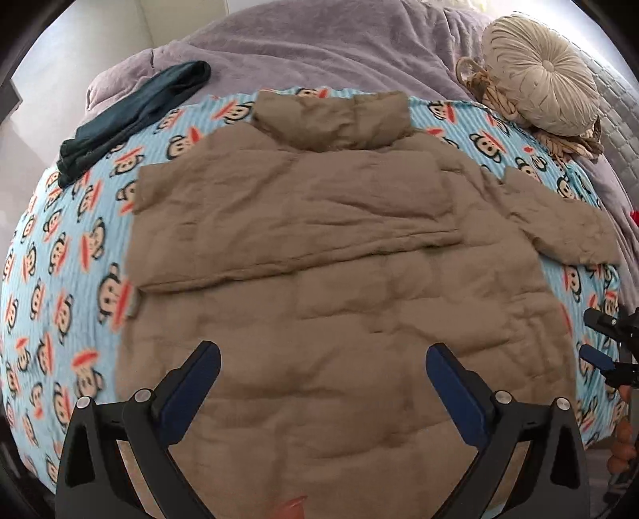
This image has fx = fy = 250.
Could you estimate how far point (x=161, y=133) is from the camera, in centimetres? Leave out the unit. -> 34.1
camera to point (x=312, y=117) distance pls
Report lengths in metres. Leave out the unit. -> 0.282
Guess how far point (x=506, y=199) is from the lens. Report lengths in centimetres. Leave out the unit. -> 26.8
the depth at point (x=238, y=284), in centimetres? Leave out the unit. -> 21.9
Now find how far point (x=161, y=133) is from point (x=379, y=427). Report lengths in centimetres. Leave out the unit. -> 55.4
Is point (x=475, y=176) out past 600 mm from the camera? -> no
